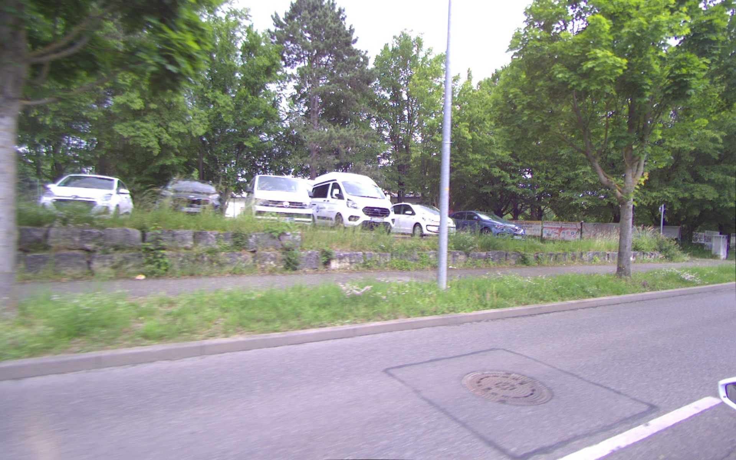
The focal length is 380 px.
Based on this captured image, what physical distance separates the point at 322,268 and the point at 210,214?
10.8 ft

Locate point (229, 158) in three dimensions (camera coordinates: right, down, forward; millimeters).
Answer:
(-9232, -4644, 24586)

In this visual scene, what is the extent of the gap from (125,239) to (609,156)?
28855 mm

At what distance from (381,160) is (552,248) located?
67.0 ft

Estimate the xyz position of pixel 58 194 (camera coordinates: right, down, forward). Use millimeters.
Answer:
(-8068, -939, 9732)

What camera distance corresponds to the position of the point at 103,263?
807 centimetres

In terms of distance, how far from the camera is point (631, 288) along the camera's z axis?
374 inches

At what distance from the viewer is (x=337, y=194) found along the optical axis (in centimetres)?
1328

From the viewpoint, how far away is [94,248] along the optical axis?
27.0 ft

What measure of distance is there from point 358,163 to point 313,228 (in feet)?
51.8

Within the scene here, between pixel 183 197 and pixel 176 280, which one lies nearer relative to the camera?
pixel 176 280

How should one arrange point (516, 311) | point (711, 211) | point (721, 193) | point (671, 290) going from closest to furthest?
point (516, 311) < point (671, 290) < point (721, 193) < point (711, 211)

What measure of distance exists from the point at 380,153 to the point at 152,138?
18.2m

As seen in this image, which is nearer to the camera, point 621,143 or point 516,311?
point 516,311

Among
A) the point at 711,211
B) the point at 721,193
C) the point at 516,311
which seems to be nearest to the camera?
the point at 516,311

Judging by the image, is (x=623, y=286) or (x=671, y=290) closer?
(x=623, y=286)

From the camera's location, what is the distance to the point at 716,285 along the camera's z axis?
38.5ft

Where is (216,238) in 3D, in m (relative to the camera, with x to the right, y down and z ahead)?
(-3.81, 0.13, 9.31)

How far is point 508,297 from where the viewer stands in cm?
749

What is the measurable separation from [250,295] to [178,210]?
4.88m

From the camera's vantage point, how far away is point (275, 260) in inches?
383

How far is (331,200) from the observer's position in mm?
13563

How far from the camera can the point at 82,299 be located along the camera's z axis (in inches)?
185
